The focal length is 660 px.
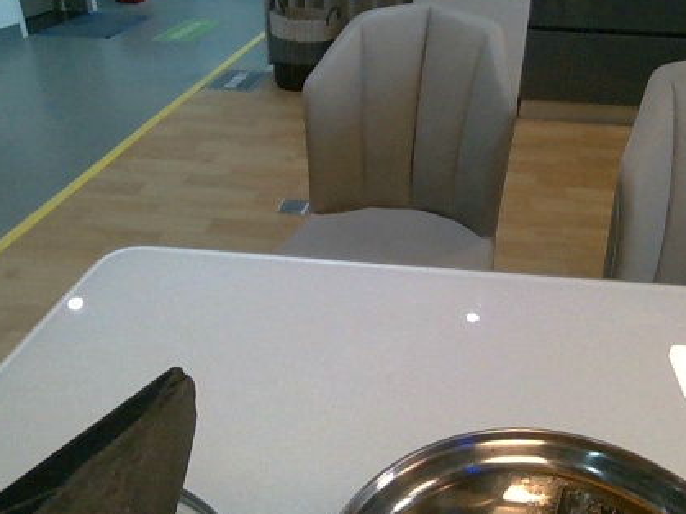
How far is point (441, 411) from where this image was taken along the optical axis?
588 millimetres

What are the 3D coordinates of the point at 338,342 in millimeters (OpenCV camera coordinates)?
(-4, 89, 685)

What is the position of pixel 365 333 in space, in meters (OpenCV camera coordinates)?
(0.026, 0.081, 0.697)

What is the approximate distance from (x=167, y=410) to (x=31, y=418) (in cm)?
58.1

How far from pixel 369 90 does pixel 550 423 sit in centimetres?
104.9

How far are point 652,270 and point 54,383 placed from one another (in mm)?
974

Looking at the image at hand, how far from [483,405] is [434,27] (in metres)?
1.00

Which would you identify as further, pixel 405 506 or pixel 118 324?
pixel 118 324

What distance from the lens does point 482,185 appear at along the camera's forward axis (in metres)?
1.42

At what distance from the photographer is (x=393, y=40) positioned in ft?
4.60

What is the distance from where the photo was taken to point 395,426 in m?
0.57

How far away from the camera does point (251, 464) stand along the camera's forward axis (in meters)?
0.54

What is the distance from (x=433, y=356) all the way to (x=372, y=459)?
5.97 inches

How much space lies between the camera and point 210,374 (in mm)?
649

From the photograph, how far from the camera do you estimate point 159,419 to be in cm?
8.9

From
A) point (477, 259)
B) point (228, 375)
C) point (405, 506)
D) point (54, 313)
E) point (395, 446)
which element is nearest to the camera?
point (405, 506)

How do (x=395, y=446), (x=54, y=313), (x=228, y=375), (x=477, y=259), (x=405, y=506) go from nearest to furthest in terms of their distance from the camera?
(x=405, y=506)
(x=395, y=446)
(x=228, y=375)
(x=54, y=313)
(x=477, y=259)

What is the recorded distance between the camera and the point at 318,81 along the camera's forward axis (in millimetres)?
1426

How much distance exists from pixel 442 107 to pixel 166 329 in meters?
0.91

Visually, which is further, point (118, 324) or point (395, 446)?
point (118, 324)

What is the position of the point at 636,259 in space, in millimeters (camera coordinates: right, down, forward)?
(522, 4, 1121)

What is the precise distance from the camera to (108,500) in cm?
7.8

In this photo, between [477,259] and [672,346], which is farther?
[477,259]
